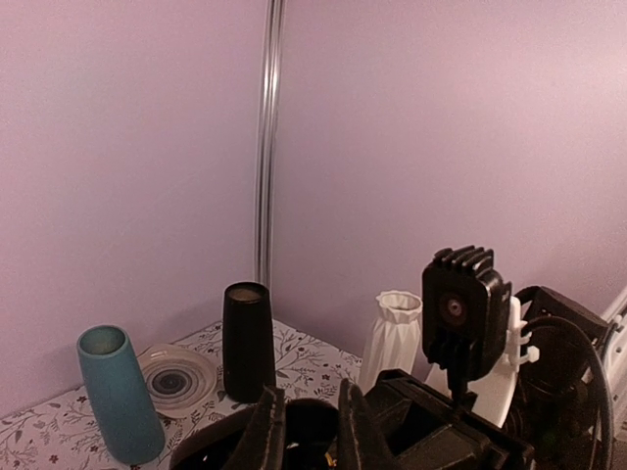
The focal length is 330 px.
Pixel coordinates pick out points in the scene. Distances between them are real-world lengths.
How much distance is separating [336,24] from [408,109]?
25.7 centimetres

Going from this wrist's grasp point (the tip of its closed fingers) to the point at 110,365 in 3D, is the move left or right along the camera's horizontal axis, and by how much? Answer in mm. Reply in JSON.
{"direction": "left", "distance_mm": 236}

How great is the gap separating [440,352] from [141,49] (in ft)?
2.050

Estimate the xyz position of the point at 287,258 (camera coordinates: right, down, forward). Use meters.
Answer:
(-0.059, 0.072, 0.844)

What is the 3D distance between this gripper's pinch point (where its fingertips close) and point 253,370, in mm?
476

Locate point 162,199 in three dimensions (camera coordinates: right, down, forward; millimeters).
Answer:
(-287, -60, 602)

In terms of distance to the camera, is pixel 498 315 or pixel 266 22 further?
pixel 266 22

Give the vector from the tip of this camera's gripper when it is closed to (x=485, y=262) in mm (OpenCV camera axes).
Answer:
(67, -39, 24)

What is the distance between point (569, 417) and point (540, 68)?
1.750 feet

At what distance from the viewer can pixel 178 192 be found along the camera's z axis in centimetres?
63.1

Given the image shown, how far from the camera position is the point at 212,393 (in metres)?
0.554

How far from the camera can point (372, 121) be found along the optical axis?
0.641m

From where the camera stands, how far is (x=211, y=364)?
0.620 m

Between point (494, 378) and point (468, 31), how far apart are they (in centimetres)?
59.4

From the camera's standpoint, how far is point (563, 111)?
427mm

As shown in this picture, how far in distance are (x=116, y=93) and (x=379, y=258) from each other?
1.972 ft

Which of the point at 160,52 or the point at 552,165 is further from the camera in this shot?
the point at 160,52

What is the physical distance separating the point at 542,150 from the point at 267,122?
596mm

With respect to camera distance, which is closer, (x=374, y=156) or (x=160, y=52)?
(x=160, y=52)

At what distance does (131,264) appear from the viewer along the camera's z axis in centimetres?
57.3

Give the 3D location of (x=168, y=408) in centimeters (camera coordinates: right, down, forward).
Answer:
(-24.4, 30.8, 48.6)

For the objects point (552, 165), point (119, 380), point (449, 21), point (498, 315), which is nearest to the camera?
point (498, 315)

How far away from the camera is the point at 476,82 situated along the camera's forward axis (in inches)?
19.93

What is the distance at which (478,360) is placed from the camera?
0.387 feet

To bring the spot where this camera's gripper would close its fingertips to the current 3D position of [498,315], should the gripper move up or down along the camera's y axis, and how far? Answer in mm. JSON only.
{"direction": "up", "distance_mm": 18}

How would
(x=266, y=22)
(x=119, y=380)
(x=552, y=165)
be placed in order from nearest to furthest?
(x=119, y=380) → (x=552, y=165) → (x=266, y=22)

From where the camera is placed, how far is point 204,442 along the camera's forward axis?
79mm
